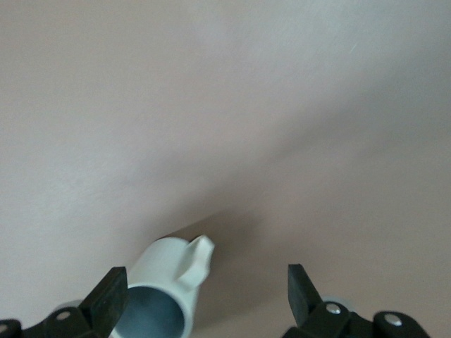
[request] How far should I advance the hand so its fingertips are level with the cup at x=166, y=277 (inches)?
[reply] 3.4 in ahead.
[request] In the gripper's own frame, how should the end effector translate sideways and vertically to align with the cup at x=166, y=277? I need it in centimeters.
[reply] The alignment correction needed for the cup at x=166, y=277 in the gripper's own frame is 4.5 cm left and 5.2 cm down.
